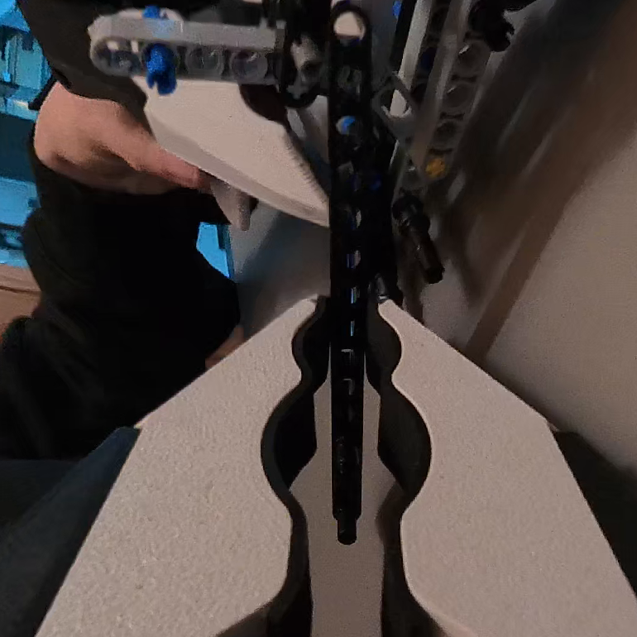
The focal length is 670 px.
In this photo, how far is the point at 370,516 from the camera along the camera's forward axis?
18.4 cm

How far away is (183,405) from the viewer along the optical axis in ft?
0.325

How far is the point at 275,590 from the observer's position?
7.0cm

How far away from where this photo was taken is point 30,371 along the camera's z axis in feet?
1.344

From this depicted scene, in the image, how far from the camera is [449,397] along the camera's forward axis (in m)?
0.100

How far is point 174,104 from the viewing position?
19.1cm

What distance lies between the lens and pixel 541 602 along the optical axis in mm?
67

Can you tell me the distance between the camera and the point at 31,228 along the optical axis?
35.7cm
